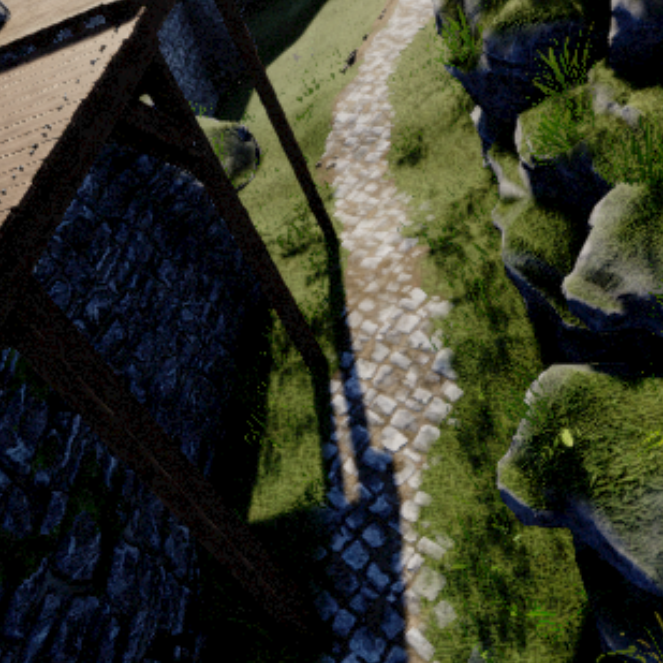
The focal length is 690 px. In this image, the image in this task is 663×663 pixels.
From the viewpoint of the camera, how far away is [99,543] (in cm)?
751

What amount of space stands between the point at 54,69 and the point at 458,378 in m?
6.22

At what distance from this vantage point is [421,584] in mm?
7939

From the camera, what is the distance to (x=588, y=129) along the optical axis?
7.88 meters

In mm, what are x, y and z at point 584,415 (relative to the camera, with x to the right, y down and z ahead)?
(2375, 774, 6480)

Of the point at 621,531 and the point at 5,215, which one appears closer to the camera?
the point at 5,215

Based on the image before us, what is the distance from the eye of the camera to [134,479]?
843 cm

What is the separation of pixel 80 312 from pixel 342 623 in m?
4.95

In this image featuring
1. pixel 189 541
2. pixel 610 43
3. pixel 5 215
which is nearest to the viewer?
pixel 5 215

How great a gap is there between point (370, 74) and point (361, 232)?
6.24 metres

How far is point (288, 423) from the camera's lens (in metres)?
10.1

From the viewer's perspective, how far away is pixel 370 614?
26.0 feet

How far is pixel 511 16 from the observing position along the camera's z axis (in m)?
9.13

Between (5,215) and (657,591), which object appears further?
(657,591)

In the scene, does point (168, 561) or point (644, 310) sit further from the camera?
point (168, 561)

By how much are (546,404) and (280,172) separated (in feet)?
38.9

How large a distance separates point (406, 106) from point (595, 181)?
338 inches

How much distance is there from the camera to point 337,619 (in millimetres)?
8014

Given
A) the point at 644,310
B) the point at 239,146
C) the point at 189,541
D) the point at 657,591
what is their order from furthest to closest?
the point at 239,146, the point at 189,541, the point at 644,310, the point at 657,591

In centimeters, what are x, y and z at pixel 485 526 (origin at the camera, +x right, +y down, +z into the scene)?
(181, 227, 812)

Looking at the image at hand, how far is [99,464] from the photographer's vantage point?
8012 mm

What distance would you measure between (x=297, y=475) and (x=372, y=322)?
2.68m

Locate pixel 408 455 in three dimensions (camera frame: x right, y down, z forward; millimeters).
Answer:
(1023, 1634, 9162)
